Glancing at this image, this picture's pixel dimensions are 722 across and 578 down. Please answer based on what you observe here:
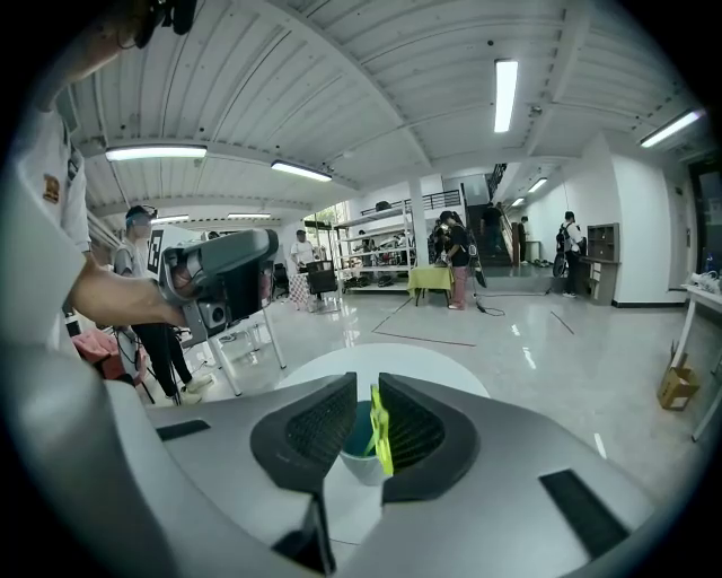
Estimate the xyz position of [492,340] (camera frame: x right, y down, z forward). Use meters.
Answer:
(1.519, 0.583, 1.668)

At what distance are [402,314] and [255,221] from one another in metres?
6.508

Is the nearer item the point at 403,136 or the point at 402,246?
the point at 403,136

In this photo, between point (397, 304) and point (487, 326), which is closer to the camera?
point (487, 326)

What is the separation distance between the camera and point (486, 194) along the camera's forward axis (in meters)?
6.839

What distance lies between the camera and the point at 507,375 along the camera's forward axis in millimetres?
1128

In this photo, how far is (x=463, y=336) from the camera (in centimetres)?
187.9

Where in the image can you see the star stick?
(381, 435)

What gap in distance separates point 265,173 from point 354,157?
1.979 m

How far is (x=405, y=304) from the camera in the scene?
3360 millimetres

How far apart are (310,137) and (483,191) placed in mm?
8757

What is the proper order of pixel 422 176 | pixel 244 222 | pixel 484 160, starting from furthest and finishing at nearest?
1. pixel 244 222
2. pixel 422 176
3. pixel 484 160

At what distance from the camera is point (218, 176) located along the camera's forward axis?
2.549m

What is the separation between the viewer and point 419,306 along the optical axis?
10.336 ft

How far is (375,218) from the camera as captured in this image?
4366mm

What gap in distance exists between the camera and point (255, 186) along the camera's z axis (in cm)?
349.9

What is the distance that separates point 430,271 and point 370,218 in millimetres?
2301

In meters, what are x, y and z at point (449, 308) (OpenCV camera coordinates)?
(1.536, 0.323, 2.799)
